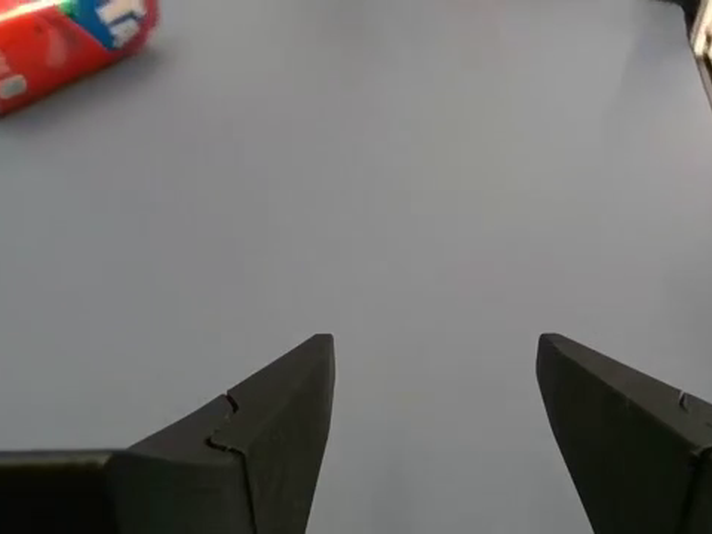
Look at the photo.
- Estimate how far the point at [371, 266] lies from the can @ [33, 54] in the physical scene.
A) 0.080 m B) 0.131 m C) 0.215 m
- C
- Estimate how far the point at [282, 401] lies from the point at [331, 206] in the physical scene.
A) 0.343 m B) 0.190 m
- B
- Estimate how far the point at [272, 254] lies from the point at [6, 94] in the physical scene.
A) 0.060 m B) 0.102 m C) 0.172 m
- C
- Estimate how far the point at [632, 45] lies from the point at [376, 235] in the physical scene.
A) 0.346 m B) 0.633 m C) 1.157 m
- A
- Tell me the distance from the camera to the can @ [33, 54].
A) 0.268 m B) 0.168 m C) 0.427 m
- A
